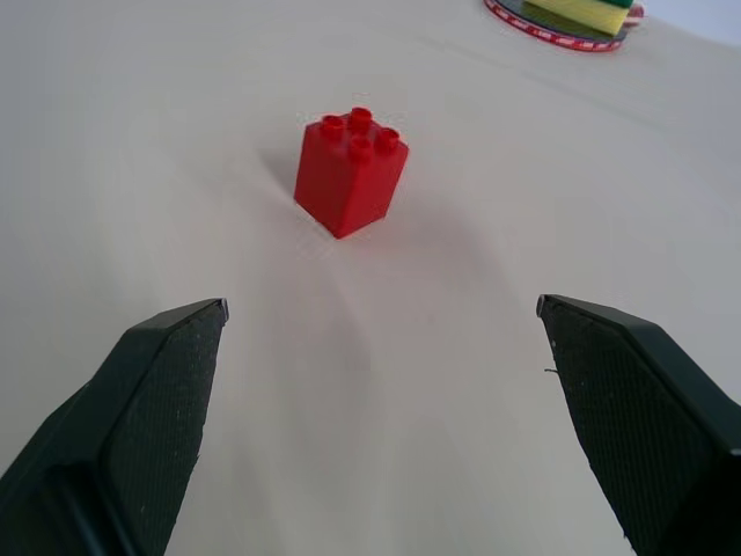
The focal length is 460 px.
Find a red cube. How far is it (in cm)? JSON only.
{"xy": [350, 172], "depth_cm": 17.6}
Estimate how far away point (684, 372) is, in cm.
6.5
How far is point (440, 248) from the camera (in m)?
0.212
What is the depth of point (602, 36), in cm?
46.3
